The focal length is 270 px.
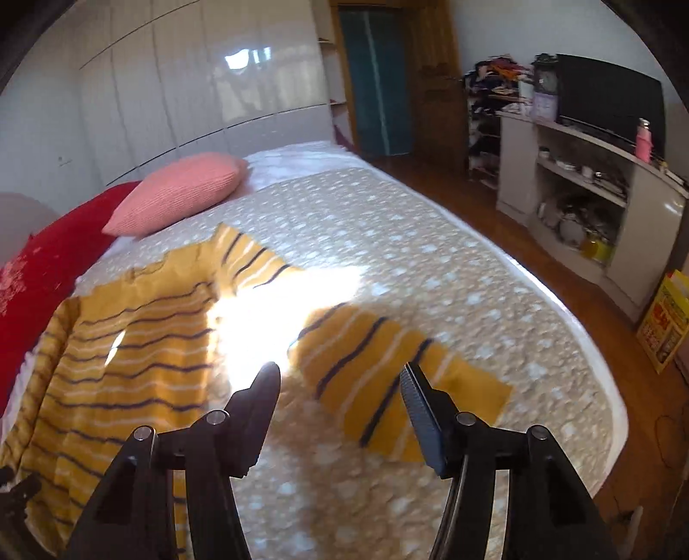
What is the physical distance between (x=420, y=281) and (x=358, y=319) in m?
0.097

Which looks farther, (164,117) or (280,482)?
(164,117)

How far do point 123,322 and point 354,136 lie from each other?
9.517 ft

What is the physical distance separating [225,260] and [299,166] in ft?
2.016

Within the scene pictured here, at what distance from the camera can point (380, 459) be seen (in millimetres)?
146

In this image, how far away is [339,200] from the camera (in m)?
0.471

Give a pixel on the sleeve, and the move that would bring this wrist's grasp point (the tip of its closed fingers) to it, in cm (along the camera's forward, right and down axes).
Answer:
(387,370), offset (4.5, 3.1, 1.4)

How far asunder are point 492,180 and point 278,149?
167.1 centimetres

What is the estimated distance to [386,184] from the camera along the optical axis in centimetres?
51.1

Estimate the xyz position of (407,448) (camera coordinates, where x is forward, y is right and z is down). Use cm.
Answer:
(14.2, 4.2, 9.5)

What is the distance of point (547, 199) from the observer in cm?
113.9

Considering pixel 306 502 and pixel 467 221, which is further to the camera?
pixel 467 221

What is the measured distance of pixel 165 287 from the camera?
13.19 inches

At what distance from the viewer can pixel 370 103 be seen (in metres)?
2.469

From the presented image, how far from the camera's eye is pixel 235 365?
0.221 metres

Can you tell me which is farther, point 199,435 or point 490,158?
point 490,158

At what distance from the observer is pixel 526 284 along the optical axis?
24.2cm

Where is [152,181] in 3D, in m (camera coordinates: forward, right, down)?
(0.528, -0.502, -0.306)
